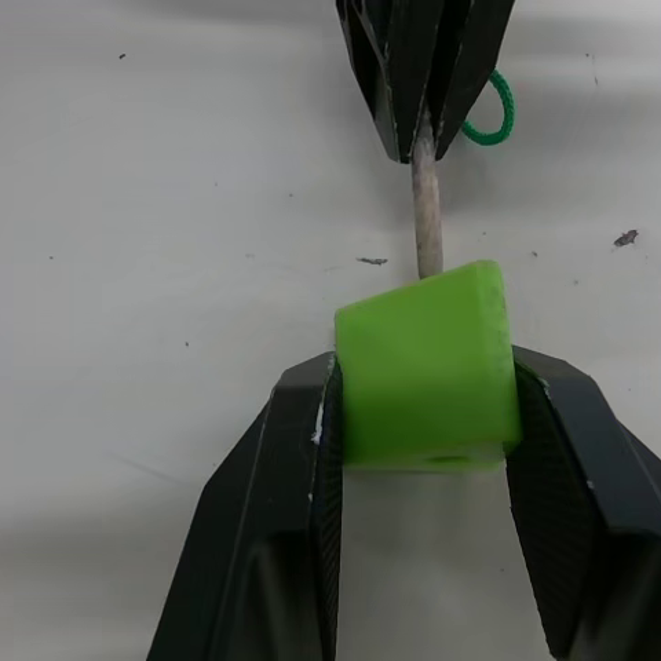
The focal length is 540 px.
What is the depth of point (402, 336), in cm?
8.6
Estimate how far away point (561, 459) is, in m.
0.066
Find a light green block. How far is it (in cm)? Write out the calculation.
Location: (423, 347)
Opposite edges: (343, 378), (513, 360)
Size in pixels = √((513 - 343)² + (378 - 360)²) = 171 px
True size ≈ 2.7 cm
Distance from the camera = focal length × true size / size in pixels = 540 × 2.7 / 171 = 8.5 cm
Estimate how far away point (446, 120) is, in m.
0.097
